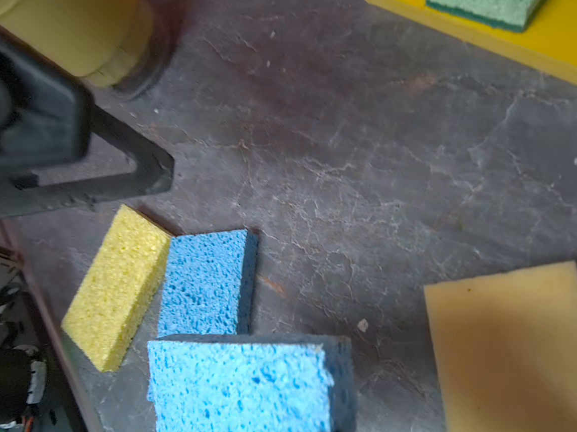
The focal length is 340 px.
Input: If the yellow cup were pulled directly toward the blue sponge @ 209,277, would it move to the right or left in the image?
[A] right
[B] left
Output: A
Input: If you cut the photo vertically between the blue sponge @ 209,277 and the yellow cup, would the yellow cup be on the left-hand piece?
[A] yes
[B] no
Output: A
Input: With y pointing up, when moving the mouse from the blue sponge @ 209,277 to the yellow cup, is the vertical offset negative or positive?
[A] positive
[B] negative
Output: A
